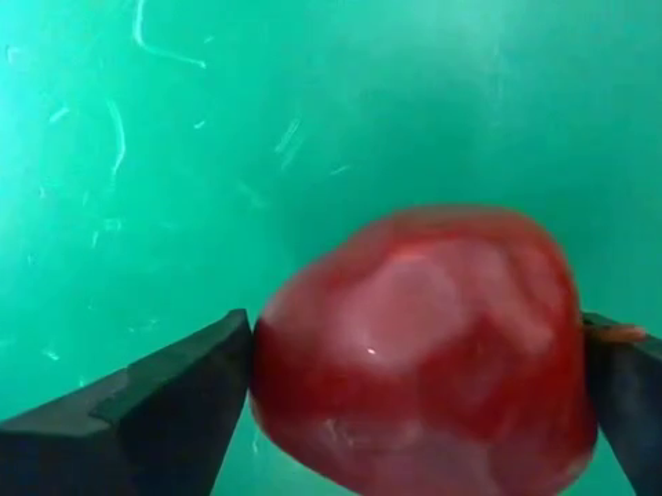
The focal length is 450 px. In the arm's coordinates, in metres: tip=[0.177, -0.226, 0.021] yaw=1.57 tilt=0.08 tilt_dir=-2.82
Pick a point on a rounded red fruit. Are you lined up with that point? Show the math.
Rounded red fruit: at (419, 350)
Going straight down, the gripper lands at: (414, 330)
Offset right in the picture ≈ -0.001 m
Offset up in the picture ≈ 0.008 m (as if seen from straight overhead; perspective puts the point's pixel below the landing spot)
Picture right, in the arm's axes = (cos(yaw), sin(yaw)) = (cos(1.57), sin(1.57)) = (0.001, 1.000)
Picture up, in the arm's axes = (-sin(yaw), cos(yaw)) = (-1.000, 0.001)
Move = offset right × picture right + offset up × picture up = -0.001 × (0.001, 1.000) + 0.008 × (-1.000, 0.001) = (-0.008, -0.001) m
Target = tip + move = (0.177, -0.226) + (-0.008, -0.001) = (0.169, -0.227) m
Length of the move = √((-0.008)² + (-0.001)²) = 0.008 m
Lined up (within 0.02 m)? 0.008 < 0.02, so yes
